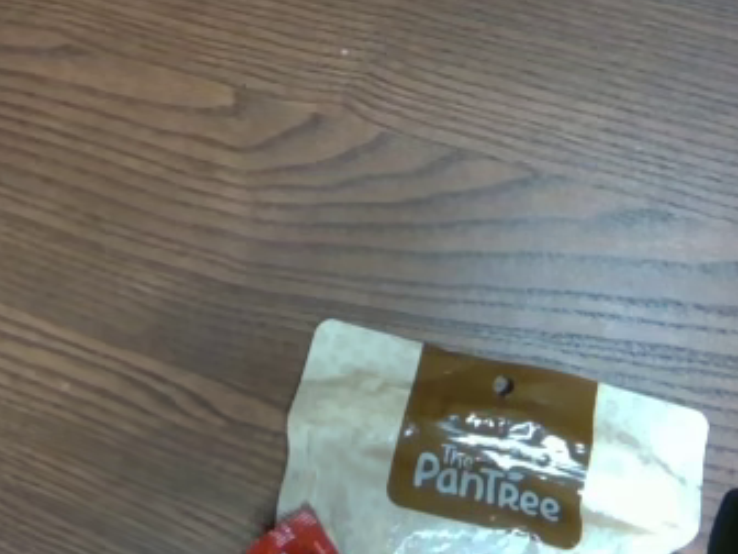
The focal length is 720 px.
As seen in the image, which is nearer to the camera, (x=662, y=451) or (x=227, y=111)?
(x=662, y=451)

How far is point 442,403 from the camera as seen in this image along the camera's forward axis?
0.929 ft

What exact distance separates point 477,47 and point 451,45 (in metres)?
0.011

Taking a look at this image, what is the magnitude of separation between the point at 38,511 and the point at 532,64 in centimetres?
28.5

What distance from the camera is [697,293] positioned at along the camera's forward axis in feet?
0.946

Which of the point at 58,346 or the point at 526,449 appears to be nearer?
the point at 526,449

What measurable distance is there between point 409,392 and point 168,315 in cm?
10.8

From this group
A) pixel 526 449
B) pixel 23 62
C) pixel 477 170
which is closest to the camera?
pixel 526 449

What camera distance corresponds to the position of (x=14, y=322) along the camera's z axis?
12.15 inches

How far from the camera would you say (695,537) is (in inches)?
3.66

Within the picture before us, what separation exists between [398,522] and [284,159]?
0.155m

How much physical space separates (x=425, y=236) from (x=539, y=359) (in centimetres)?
6.7

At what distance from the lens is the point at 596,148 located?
0.975 ft

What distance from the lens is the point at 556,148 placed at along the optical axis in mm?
298

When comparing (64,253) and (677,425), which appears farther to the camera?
(64,253)

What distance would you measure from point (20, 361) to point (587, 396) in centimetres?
24.1

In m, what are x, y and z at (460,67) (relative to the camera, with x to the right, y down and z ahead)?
(0.038, -0.089, 0.305)

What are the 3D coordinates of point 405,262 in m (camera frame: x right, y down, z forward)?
(0.014, -0.006, 0.298)

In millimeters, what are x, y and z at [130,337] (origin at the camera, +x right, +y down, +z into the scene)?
(-104, 26, 304)

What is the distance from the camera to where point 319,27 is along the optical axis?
311mm

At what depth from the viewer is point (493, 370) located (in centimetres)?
28.9

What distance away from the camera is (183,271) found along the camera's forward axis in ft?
1.001

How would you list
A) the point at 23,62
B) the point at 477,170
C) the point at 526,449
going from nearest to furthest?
the point at 526,449, the point at 477,170, the point at 23,62
